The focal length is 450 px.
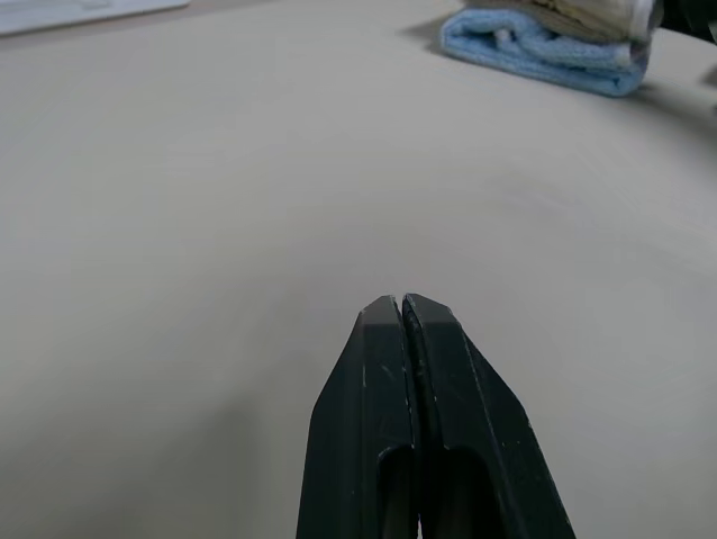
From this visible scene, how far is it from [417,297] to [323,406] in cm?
3.3

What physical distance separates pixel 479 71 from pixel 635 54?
0.118 metres

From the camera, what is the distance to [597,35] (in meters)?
0.340

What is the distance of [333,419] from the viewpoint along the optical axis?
0.202 ft

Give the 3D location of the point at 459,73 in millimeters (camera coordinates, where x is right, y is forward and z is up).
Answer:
(83, 363, 161)

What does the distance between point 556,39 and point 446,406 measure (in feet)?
1.257

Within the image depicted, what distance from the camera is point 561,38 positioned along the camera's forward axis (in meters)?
0.351

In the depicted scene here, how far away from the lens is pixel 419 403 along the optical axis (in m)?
0.066

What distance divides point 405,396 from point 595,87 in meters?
0.379

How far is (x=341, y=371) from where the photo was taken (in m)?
0.068

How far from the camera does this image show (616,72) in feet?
1.143

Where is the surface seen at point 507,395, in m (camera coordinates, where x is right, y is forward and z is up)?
(0.022, 0.065, -0.019)

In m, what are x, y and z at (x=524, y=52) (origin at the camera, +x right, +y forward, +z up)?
(0.138, 0.365, 0.181)

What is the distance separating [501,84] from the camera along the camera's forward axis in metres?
0.353

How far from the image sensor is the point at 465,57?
0.383 m

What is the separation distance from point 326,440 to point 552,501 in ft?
0.096

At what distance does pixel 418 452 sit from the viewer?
60 mm

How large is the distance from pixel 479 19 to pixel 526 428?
1.319 feet
